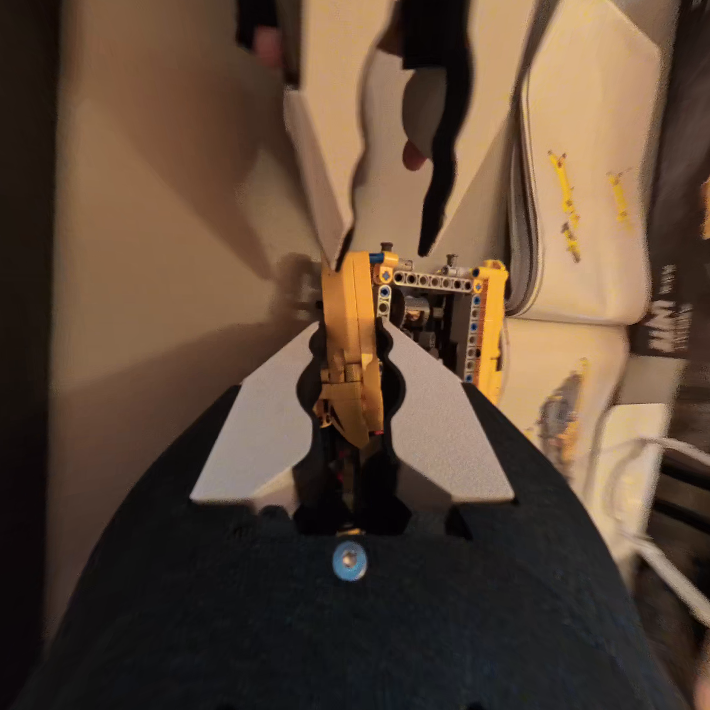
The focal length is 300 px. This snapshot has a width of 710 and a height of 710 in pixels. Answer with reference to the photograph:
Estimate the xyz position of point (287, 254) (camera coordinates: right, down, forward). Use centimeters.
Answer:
(-3.8, -5.7, 17.0)

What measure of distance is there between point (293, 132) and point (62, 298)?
122 mm

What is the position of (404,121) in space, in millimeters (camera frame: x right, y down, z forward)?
(25, -120, 154)

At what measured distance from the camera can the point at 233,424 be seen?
80 millimetres

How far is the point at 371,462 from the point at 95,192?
176 millimetres

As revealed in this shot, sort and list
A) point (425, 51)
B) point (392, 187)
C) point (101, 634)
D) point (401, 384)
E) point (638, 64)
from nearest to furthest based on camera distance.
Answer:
point (101, 634)
point (401, 384)
point (425, 51)
point (392, 187)
point (638, 64)

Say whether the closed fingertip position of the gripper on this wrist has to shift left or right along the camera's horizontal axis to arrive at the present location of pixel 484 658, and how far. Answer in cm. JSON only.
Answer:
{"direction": "right", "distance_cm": 1.8}

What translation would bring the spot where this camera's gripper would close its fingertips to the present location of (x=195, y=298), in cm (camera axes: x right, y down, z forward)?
(-8.1, -1.4, 0.1)

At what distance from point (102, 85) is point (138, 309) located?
3.66 inches

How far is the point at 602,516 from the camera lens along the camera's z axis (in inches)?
15.14

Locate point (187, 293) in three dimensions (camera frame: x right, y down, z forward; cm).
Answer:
(-8.5, -3.1, 15.1)

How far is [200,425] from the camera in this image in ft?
0.262

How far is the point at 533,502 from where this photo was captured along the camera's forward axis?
0.203 ft

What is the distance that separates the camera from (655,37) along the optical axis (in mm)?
288

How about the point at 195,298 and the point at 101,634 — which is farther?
the point at 195,298

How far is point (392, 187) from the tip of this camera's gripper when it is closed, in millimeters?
104

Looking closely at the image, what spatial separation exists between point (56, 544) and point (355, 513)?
14.5 cm

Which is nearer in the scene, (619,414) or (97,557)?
(97,557)

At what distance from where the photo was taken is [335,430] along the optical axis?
0.154 meters

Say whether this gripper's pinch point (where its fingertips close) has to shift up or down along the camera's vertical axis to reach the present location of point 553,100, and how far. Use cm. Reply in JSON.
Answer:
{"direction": "up", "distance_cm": 18.6}

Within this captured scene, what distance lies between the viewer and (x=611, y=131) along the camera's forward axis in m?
0.274

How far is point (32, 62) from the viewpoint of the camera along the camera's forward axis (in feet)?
0.355

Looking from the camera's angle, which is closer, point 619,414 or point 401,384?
point 401,384

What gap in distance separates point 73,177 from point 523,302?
26.7 cm

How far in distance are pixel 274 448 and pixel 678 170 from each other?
476 mm

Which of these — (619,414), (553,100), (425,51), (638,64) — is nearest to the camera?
(425,51)

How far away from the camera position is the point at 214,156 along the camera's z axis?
0.481 feet
